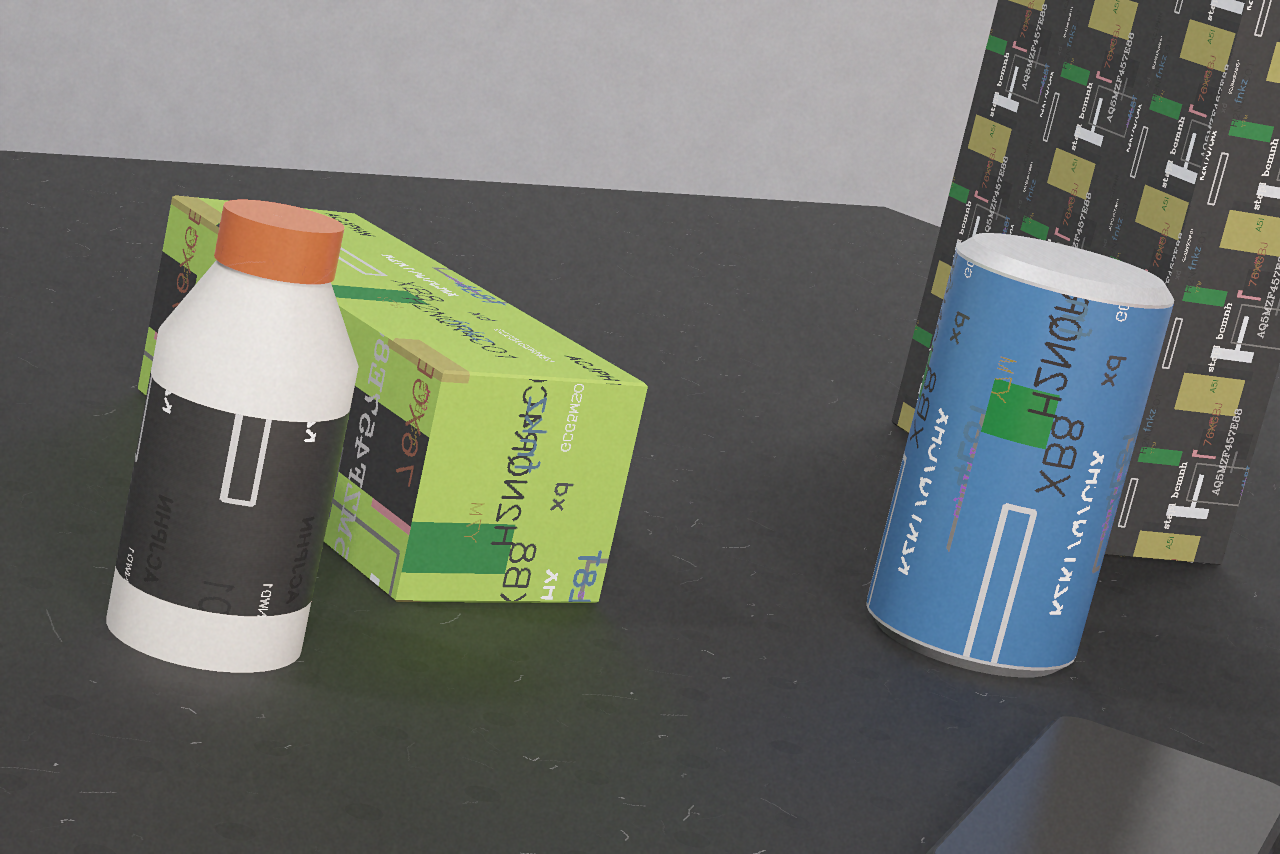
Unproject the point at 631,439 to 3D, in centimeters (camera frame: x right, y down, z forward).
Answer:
(-0.2, 0.4, 76.0)

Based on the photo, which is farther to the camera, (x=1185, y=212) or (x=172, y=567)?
(x=1185, y=212)

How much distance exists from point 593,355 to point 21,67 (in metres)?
3.244

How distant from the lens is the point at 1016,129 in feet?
3.355

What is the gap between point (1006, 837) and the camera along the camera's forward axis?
0.643m

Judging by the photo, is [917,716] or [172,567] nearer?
[172,567]

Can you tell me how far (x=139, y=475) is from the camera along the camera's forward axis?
0.656 metres

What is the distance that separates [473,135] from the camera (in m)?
3.774

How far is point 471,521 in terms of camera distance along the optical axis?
0.740 m

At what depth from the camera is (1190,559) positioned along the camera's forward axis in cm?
97.1

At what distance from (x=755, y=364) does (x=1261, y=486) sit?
0.220 metres

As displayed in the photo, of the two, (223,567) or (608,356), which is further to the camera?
(608,356)

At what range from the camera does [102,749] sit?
0.595 metres

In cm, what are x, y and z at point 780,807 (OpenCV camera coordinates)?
(3.4, 9.3, 65.2)

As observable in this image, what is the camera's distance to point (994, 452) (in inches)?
30.43

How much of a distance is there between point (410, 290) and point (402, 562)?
0.356 feet

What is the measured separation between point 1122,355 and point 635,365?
0.346 meters
